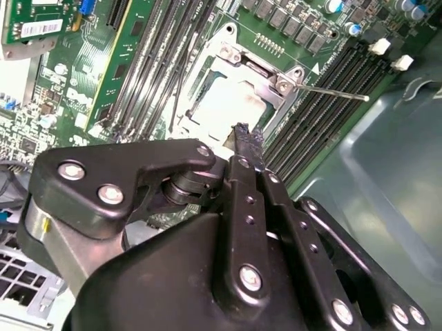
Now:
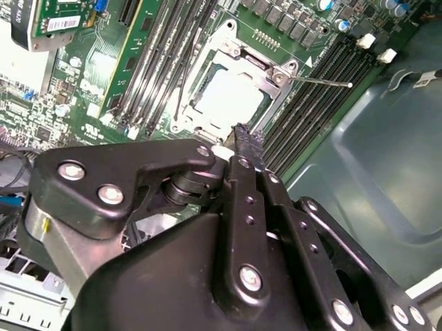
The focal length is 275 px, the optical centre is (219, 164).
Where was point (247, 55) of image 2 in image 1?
[248, 61]
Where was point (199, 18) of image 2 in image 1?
[196, 22]
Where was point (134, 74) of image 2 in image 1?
[125, 82]
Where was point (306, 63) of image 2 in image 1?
[313, 70]
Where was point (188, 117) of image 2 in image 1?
[184, 128]
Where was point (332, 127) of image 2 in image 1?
[340, 138]
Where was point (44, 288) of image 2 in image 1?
[28, 313]
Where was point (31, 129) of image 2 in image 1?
[15, 141]
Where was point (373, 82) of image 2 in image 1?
[385, 90]
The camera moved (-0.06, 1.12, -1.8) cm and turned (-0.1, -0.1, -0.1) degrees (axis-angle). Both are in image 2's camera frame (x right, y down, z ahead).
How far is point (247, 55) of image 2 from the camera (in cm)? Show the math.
In image 1: (248, 61)
Lens distortion: small
Without the rotation = (248, 61) rotated by (0.1, 0.1, 0.1) degrees = (249, 60)
Disparity in y = 60 - 55 = 5 px, too small to triangulate
Depth by eye ≈ 20.5 cm
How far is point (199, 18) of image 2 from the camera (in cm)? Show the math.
In image 1: (196, 22)
Lens distortion: small
Without the rotation = (196, 22) rotated by (0.1, 0.1, 0.1) degrees = (197, 21)
Disparity in y = 21 - 18 = 3 px, too small to triangulate
Depth by eye ≈ 19.5 cm
